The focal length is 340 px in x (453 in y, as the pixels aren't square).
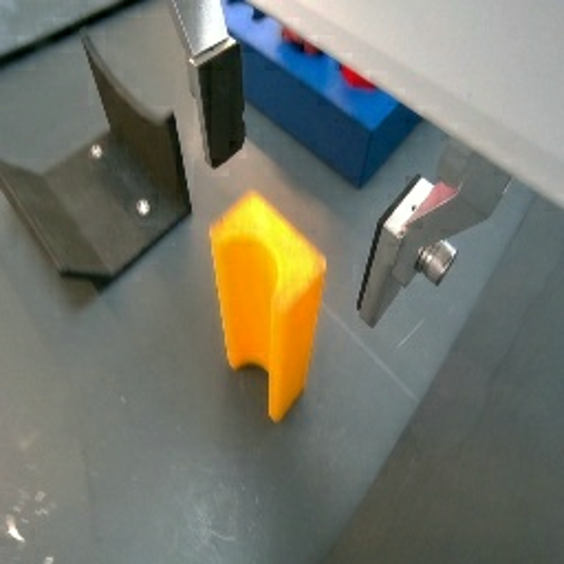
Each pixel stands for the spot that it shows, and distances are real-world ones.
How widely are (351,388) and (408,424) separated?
0.126ft

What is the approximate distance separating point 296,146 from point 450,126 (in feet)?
0.907

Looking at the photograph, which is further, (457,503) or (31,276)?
(31,276)

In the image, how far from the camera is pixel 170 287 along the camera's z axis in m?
0.262

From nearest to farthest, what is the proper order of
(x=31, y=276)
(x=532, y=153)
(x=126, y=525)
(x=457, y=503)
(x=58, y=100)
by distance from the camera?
(x=532, y=153)
(x=457, y=503)
(x=126, y=525)
(x=31, y=276)
(x=58, y=100)

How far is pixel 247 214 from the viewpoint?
0.160 m

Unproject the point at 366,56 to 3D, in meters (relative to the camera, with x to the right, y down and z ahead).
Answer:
(0.021, -0.040, 0.080)

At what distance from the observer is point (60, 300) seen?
25.5 centimetres

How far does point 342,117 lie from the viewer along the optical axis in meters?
0.288

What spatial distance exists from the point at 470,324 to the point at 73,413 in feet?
0.887

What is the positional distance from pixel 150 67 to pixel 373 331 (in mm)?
335

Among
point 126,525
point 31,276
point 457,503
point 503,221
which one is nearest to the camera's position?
point 457,503

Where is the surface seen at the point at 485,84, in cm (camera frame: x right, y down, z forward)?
(3.9, -2.8, 6.4)

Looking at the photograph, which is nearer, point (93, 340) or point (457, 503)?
point (457, 503)

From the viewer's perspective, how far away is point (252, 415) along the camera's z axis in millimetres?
220

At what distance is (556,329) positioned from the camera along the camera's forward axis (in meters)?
0.196

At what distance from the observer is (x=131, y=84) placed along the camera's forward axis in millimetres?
377

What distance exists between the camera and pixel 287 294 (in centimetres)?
14.1

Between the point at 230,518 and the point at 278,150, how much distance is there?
242 millimetres

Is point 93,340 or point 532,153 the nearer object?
point 532,153

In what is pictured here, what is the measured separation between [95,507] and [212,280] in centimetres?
13.2

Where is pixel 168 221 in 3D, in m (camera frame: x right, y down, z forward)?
(-0.088, -0.037, 0.282)

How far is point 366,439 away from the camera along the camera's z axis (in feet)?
0.706
